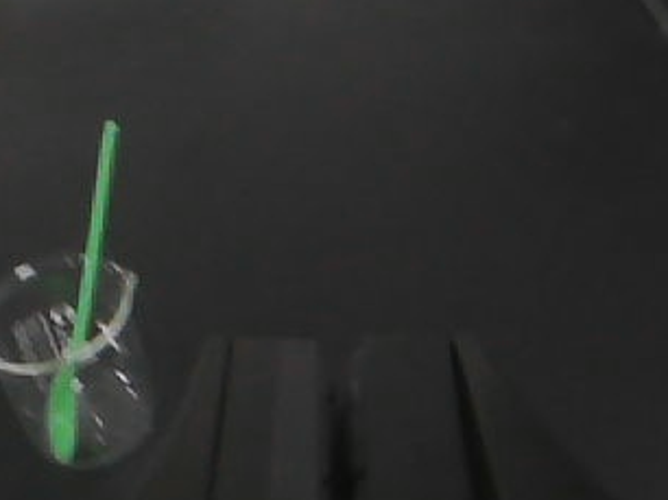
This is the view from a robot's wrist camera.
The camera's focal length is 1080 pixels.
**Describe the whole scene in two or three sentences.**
A clear, transparent cup stands at the left edge of a plain dark surface, with a green spoon leaning inside it. The dark gripper fingers show at the bottom of the view, and the rest of the surface is mostly empty.

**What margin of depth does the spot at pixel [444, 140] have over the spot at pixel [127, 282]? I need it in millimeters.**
About 114 millimetres

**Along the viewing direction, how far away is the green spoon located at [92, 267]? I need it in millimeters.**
About 352 millimetres

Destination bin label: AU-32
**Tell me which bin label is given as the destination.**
The destination bin label is AU-32.

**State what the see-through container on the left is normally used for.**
Holding drinks

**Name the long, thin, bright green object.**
A spoon

